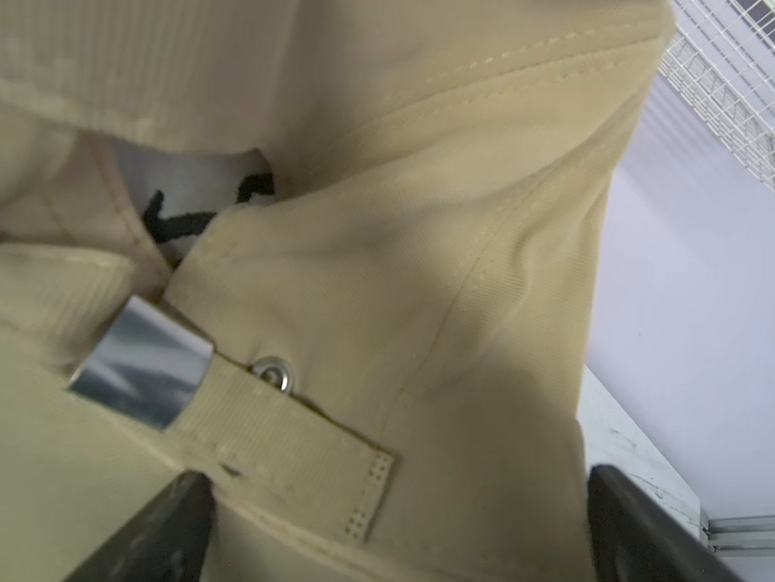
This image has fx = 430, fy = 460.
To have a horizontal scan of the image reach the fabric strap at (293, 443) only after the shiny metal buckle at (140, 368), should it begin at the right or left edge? left
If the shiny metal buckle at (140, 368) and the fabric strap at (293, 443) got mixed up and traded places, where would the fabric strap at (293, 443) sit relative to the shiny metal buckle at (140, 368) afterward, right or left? left
